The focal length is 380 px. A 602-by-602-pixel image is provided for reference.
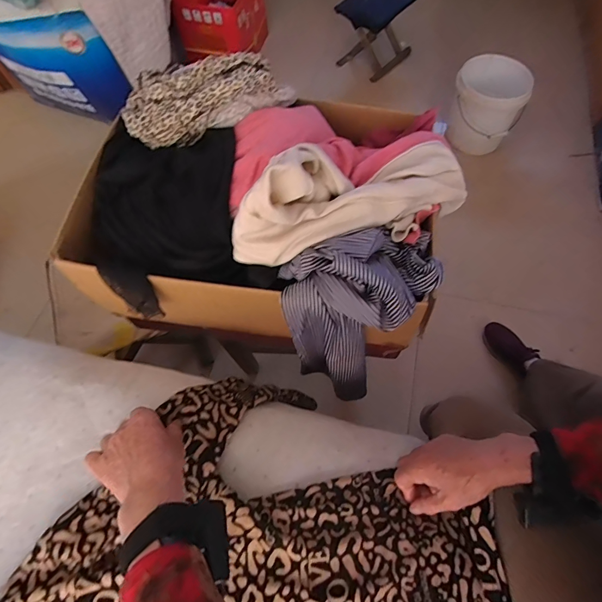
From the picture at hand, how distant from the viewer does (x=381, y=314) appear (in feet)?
1.340

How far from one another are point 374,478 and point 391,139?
483 mm

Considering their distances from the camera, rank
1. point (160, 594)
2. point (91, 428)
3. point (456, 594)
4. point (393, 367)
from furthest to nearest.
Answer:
point (393, 367) > point (91, 428) > point (456, 594) > point (160, 594)

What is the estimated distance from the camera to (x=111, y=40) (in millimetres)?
1221

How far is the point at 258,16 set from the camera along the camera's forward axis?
156.8 centimetres

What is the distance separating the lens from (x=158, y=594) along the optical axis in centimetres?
27.6

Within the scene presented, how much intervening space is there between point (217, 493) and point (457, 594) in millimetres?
279

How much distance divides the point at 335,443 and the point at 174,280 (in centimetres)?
28.6

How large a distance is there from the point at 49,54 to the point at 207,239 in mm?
1200

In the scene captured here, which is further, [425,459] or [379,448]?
[379,448]

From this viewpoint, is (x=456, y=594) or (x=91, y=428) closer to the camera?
(x=456, y=594)

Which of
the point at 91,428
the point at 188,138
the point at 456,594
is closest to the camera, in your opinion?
the point at 456,594

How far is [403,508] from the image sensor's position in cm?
44.9

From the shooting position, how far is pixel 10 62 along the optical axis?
1316 millimetres

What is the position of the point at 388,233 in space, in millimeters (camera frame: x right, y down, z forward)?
(110, -83, 465)

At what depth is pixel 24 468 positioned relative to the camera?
473 millimetres

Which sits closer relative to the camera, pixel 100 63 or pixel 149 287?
pixel 149 287

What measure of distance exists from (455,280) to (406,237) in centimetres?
138.2

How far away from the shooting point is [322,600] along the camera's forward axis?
1.308 feet

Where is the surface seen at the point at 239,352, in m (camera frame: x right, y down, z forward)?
(-0.153, 0.131, 0.990)

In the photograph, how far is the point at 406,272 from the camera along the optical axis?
0.445m

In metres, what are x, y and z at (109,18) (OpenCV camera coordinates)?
(-0.573, -0.854, 1.190)

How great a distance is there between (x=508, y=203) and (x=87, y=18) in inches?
60.85
